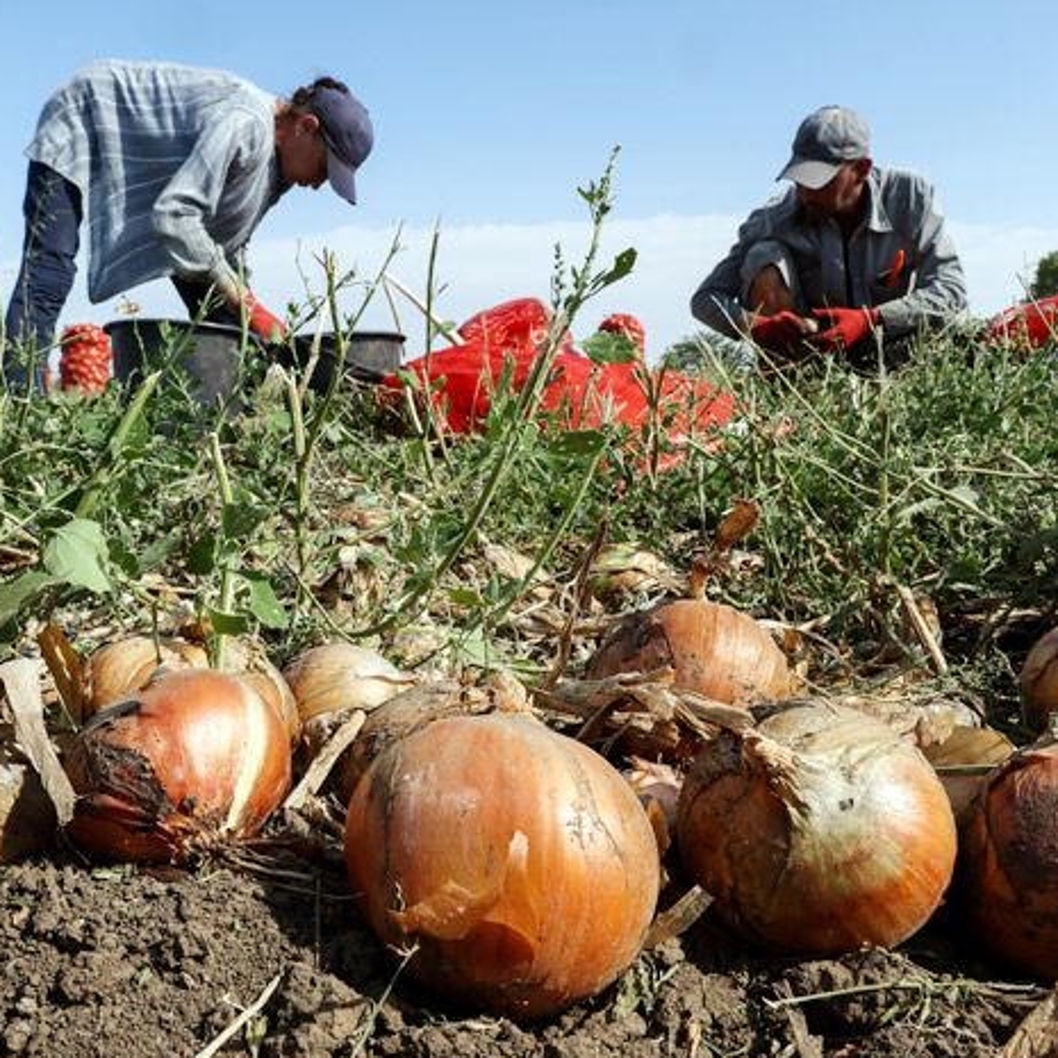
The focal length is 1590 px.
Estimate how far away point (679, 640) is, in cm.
179.4
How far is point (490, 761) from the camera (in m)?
1.33
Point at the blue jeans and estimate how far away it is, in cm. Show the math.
Pixel: (42, 276)
Edges: (23, 394), (58, 174)
Apparent size = sqrt((58 - 23)^2 + (394 - 174)^2) = 223 px
True size ≈ 65.0 cm
Depth = focal length * true size / apparent size = 1590 * 65.0 / 223 = 463.5 cm
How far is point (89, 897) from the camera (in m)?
1.39
